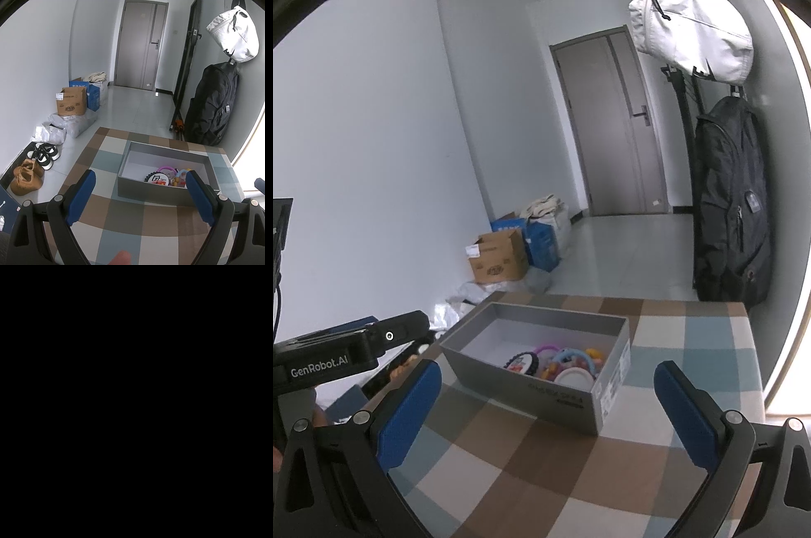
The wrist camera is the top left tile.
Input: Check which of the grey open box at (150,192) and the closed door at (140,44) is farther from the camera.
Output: closed door
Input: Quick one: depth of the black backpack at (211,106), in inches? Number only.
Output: 17.8
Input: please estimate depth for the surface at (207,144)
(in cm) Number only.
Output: 51.8
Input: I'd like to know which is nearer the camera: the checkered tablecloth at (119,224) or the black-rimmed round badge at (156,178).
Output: checkered tablecloth
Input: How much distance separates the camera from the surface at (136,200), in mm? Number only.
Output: 210
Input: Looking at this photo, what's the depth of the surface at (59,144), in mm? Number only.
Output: 894
